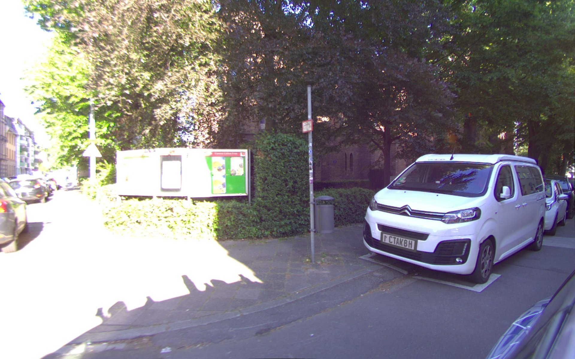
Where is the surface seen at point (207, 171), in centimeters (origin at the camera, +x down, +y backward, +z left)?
(-11, -689, 176)

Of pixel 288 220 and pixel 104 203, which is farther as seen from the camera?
pixel 104 203

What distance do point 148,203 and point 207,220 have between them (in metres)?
1.48

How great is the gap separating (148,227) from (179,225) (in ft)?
2.46

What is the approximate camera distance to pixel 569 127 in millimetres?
28590

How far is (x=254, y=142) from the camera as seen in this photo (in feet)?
24.0

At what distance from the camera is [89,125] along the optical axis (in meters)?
17.4

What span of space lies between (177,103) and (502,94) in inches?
456

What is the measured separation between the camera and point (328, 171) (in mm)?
26788

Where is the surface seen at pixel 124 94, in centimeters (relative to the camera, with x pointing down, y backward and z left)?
(-173, -655, 351)

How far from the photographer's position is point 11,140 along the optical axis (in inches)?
2608

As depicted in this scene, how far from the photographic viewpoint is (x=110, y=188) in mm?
7703

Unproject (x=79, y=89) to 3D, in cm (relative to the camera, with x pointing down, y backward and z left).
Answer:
(-189, -669, 460)

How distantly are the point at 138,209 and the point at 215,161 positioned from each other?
2.03 metres

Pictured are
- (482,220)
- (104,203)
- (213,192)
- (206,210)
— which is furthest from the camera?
(104,203)

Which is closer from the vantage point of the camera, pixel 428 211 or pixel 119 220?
pixel 428 211

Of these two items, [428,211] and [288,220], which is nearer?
[428,211]

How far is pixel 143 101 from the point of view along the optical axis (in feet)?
28.8

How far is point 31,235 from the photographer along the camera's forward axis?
7.33 meters

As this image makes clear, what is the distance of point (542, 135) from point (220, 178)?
120 feet

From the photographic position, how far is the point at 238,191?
7041mm

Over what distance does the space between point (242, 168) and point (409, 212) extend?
392 centimetres

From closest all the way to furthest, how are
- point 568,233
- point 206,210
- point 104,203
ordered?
1. point 206,210
2. point 104,203
3. point 568,233
